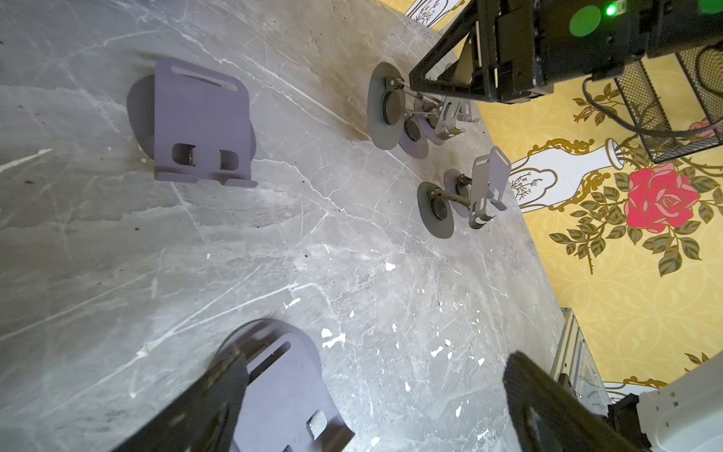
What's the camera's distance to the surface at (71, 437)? 13.4cm
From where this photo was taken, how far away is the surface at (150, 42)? 20.3cm
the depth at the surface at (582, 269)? 62.7cm
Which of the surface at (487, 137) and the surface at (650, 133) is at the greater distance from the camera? the surface at (487, 137)
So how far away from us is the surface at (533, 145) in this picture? 63.4cm
